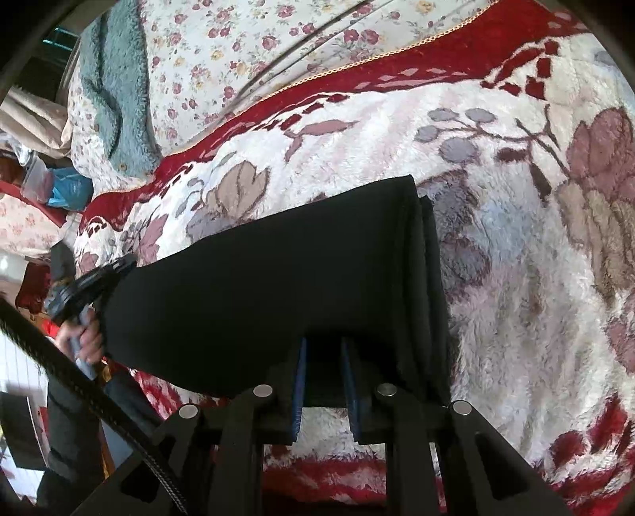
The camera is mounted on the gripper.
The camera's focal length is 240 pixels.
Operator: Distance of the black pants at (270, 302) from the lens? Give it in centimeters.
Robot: 12.8 cm
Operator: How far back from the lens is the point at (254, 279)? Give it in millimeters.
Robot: 135 mm
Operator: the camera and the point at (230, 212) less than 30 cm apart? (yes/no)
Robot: yes
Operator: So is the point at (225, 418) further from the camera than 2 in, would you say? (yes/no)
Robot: yes
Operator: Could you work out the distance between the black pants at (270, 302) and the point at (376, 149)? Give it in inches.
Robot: 5.1 in
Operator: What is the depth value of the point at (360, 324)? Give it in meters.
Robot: 0.107 m
